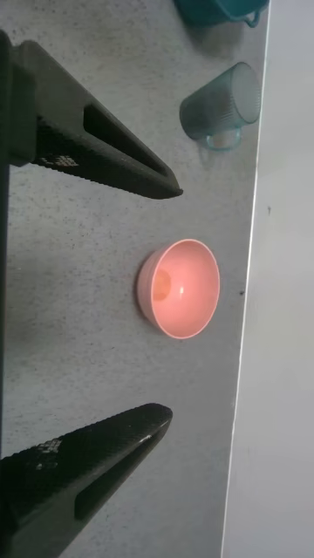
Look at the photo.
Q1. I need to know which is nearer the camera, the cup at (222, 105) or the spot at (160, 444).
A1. The cup at (222, 105)

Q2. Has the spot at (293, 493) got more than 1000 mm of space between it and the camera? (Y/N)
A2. N

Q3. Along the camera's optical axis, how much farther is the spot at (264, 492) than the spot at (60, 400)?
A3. 247 mm

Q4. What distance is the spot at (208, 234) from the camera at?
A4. 557 mm

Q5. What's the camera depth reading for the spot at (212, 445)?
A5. 618 mm

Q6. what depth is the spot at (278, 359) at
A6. 607 mm

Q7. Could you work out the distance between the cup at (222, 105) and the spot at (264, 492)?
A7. 769 mm

